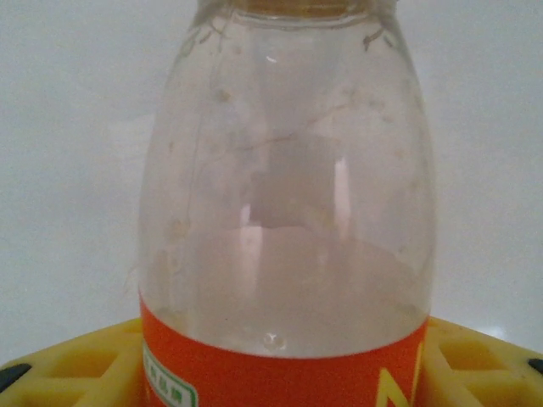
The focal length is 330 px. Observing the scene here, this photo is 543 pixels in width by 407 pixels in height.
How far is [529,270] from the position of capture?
135 mm

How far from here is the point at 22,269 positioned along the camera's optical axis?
0.453 ft

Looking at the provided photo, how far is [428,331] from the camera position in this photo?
0.077 meters

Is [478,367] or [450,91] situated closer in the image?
[478,367]

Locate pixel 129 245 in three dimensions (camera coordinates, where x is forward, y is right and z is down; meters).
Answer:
(0.135, -0.058, 0.017)

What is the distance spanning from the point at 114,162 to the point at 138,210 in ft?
0.069

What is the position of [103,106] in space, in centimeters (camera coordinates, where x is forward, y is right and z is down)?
(12.7, -6.4, -3.7)

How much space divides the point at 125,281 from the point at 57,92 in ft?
0.259

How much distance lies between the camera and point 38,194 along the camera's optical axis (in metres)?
0.133

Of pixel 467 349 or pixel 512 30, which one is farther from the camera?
pixel 512 30

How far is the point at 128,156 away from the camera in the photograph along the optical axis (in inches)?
5.11

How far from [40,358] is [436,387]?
76 millimetres

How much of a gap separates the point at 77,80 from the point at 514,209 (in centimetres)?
17.7

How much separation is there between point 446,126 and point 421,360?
0.093 metres

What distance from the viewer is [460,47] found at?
121mm

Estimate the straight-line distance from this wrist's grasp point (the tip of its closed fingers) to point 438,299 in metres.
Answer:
0.080

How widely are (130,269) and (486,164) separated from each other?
0.148 m

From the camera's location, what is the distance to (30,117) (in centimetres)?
12.8

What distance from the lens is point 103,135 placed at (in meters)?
0.129

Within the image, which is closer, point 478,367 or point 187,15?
point 478,367

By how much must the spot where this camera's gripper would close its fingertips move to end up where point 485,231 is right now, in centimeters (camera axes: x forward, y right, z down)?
(3.9, 8.4, -2.3)

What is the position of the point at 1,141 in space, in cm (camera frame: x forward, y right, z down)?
(12.9, -10.6, -2.4)

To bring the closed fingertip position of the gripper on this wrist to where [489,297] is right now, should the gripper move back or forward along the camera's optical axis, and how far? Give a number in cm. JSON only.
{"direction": "forward", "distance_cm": 4.3}

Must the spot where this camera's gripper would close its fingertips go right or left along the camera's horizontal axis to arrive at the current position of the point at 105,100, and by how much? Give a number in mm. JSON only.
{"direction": "left", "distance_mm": 65}

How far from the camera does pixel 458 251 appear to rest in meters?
0.134
